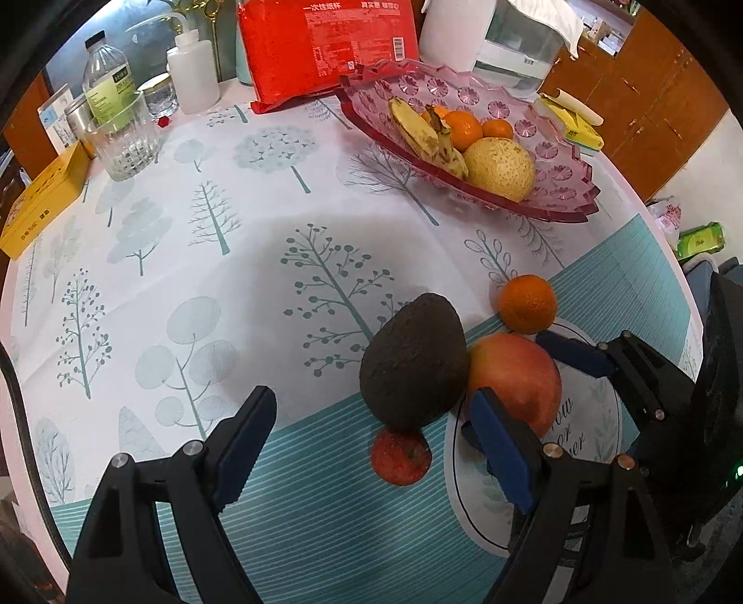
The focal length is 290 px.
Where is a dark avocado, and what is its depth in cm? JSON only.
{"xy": [416, 361], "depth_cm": 13.0}
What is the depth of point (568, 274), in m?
0.235
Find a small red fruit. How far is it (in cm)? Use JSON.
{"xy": [400, 458], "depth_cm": 13.4}
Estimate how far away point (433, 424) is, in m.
0.169
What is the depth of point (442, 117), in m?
0.239
